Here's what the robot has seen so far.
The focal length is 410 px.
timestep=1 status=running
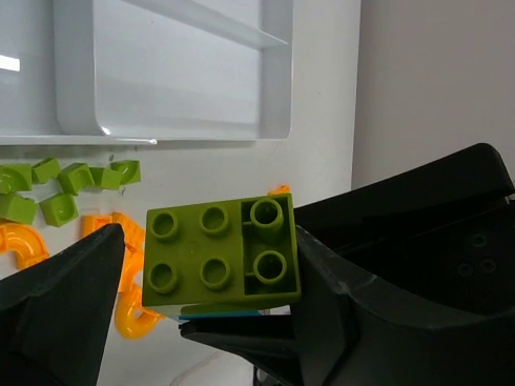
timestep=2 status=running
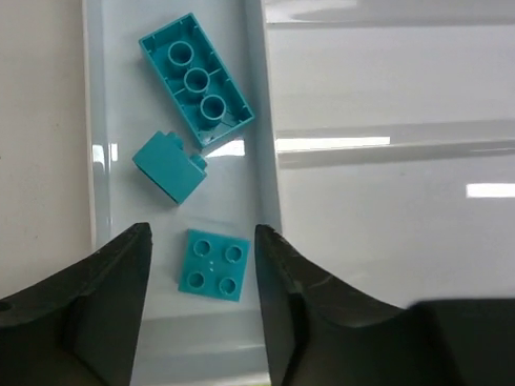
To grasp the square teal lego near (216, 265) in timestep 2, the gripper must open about 3 cm.
